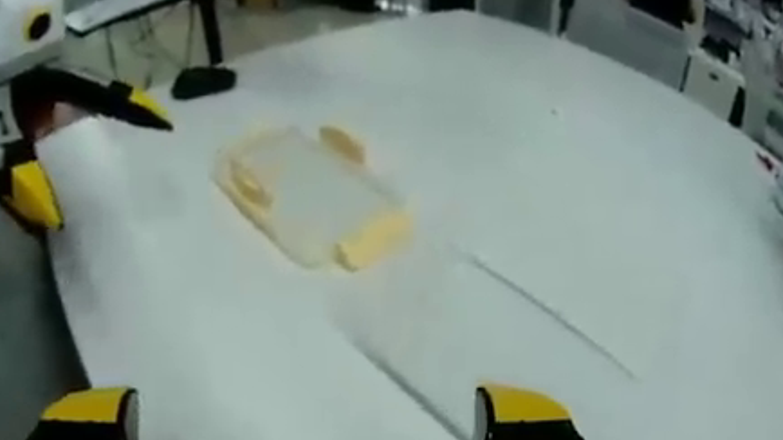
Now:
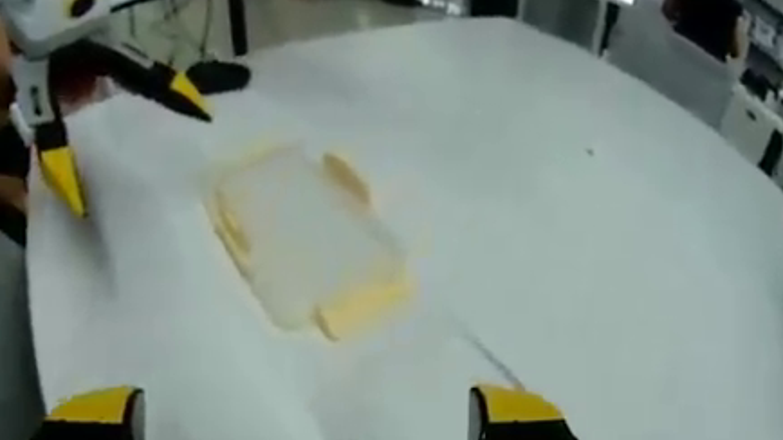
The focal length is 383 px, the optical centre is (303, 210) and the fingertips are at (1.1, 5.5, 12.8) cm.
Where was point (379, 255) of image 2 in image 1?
[381, 204]
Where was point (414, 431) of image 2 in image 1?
[437, 338]
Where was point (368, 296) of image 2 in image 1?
[377, 236]
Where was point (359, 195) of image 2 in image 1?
[355, 158]
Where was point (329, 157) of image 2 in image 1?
[325, 130]
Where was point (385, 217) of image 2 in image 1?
[380, 174]
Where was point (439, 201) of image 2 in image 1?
[426, 159]
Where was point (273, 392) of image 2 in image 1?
[305, 319]
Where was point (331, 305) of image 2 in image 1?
[347, 244]
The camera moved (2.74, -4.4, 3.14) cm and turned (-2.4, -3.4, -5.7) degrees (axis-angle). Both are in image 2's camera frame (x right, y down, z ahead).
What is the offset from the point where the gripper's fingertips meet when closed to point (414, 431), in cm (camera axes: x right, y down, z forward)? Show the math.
Same point in image 1: (437, 338)
Lens distortion: too large to triangulate
Depth ≈ 17.8 cm
Right of the camera ≈ 6.1 cm
Down from the camera ≈ 12.2 cm
From the fingertips = (right, down, depth) - fingertips = (6.1, 12.2, 17.8) - (1.1, 5.5, 12.8) = (5.0, 6.7, 5.0) cm
Between the fingers? no
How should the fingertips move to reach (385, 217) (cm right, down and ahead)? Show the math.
Same point in image 1: (380, 174)
Lens distortion: small
Without the rotation = (380, 174) rotated by (2.4, 3.4, 5.7) degrees = (408, 166)
Parallax in y = 166 - 217 = -51 px
Pixels from centre = 166 - 210 = -44 px
Depth = (focal length × move down - pixels from centre × move ahead) / parallax = (383 × (-4.4) - (-44) × 3.14) / (-51) = (-1685.2 - (-138.16)) / (-51) = -1547.04 / (-51) = 30.3 cm
Right of the camera = (x - centre x) × depth / focal length = (385 - 303) × 30.3 / 383 = 6.5 cm
Down from the camera = (y - centre y) × depth / focal length = (217 - 210) × 30.3 / 383 = 0.6 cm
From the fingertips = (right, down, depth) - fingertips = (6.5, 0.6, 30.3) - (1.1, 5.5, 12.8) = (5.4, -4.9, 17.5) cm
Between the fingers? no
